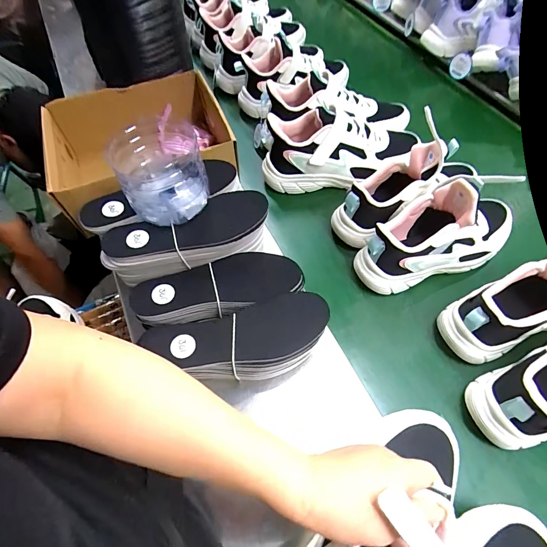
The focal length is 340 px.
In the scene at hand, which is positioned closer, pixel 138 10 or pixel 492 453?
pixel 492 453

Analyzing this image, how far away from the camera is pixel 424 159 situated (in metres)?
0.492

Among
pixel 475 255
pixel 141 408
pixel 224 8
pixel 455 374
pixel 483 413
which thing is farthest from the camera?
pixel 224 8

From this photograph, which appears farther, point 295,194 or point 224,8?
point 224,8

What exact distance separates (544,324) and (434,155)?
255mm

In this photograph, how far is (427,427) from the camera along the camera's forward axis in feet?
1.107

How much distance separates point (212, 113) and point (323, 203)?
0.251 meters

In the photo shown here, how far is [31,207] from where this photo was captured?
1537mm

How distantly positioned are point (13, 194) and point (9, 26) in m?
0.816

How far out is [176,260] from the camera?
43.4cm

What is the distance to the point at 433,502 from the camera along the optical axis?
0.248 metres

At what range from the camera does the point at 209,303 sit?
421 millimetres

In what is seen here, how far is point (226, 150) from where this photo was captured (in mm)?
489

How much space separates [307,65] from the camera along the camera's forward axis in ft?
2.151

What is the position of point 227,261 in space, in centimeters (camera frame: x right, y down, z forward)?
(-6.0, -1.5, 44.9)

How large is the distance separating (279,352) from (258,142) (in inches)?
16.87

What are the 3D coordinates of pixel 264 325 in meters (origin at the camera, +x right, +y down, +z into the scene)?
(-0.011, 0.061, 0.400)

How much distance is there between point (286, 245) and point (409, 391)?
301 mm

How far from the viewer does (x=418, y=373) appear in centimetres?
44.6

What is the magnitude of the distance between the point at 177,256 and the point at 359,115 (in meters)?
0.403

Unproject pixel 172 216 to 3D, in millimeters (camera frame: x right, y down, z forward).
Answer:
(-125, -70, 422)

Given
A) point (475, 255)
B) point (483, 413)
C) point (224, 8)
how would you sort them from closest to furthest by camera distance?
point (483, 413) < point (475, 255) < point (224, 8)

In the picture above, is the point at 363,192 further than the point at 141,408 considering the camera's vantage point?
Yes
